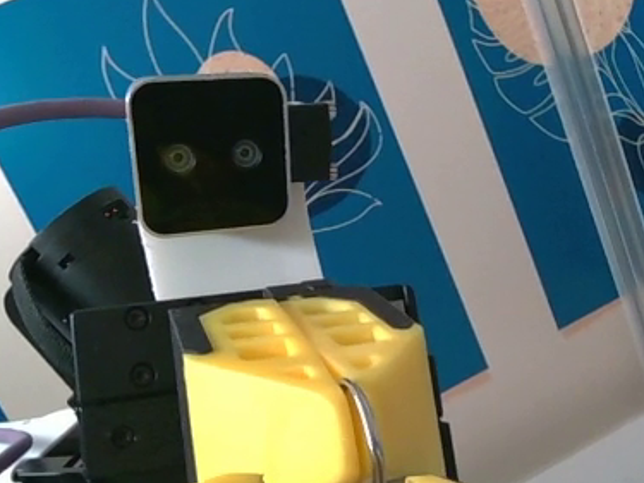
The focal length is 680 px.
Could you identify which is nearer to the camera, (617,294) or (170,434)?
(170,434)

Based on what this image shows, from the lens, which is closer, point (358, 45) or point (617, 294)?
point (358, 45)

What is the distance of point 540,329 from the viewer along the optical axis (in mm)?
878

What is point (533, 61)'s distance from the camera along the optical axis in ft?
2.71

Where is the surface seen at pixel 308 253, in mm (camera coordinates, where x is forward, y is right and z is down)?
(205, -4, 4)

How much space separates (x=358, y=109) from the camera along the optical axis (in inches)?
30.96

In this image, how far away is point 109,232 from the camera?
0.833ft

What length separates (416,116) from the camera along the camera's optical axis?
80.4cm

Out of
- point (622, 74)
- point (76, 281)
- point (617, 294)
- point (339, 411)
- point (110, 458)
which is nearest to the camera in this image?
point (339, 411)

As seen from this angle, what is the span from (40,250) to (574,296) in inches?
30.49

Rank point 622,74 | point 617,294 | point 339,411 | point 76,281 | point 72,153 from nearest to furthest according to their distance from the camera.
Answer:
1. point 339,411
2. point 76,281
3. point 72,153
4. point 622,74
5. point 617,294

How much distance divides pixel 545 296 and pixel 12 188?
2.129ft

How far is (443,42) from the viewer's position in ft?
2.62

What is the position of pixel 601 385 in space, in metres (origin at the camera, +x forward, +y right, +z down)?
(0.912, 0.383, 0.197)

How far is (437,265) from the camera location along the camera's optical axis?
0.83 m

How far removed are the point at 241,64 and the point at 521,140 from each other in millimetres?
353

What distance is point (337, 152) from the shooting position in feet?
2.58

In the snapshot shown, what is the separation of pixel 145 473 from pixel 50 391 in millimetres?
634

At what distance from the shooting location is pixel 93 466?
173mm

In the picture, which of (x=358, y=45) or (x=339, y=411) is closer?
(x=339, y=411)

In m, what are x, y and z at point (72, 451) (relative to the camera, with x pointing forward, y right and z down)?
(0.307, -0.115, 0.096)

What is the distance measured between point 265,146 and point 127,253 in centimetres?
9.2

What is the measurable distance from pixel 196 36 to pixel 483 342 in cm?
50.5
